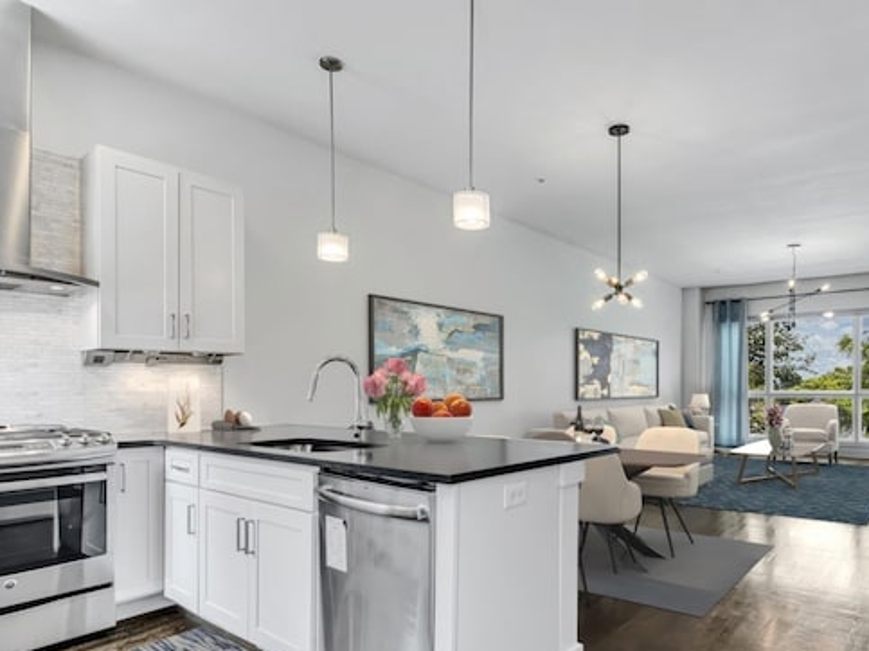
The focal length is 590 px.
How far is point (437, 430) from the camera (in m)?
2.826
